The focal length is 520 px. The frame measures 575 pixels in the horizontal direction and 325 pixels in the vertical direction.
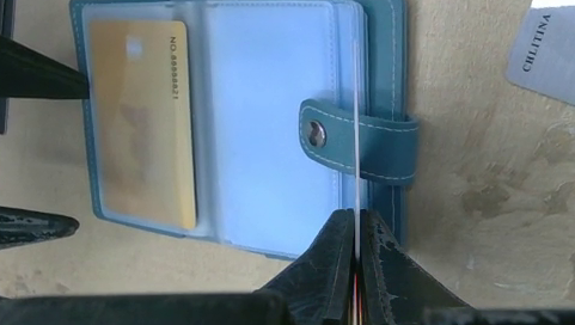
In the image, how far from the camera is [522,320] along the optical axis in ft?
0.10

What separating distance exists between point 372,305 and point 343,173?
0.10 metres

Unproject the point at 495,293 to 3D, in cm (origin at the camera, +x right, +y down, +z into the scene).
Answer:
(7.2, 4.5, 17.3)

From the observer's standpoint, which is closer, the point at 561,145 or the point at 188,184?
the point at 561,145

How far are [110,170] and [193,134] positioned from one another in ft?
0.17

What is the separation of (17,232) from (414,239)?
0.14 metres

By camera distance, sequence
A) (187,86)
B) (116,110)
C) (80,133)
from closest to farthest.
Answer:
(187,86)
(116,110)
(80,133)

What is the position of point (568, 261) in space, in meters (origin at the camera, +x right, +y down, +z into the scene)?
(0.090, 0.032, 0.157)

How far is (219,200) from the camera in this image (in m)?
0.21

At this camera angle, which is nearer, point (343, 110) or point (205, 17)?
point (343, 110)

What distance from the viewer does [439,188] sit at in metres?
0.17

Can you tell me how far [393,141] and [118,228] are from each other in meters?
0.16

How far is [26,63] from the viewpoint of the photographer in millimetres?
223

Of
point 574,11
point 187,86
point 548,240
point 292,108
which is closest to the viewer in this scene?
point 574,11

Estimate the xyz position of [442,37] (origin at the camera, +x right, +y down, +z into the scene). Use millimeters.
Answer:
(51, -41, 162)

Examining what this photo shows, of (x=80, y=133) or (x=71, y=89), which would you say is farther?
(x=80, y=133)

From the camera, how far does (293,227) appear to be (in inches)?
7.77

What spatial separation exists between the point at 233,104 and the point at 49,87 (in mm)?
88

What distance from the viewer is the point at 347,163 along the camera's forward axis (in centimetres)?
16.3

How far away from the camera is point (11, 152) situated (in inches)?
11.88

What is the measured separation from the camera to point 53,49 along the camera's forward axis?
264 mm

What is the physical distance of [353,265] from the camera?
0.10 metres

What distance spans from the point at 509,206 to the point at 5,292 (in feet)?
0.99
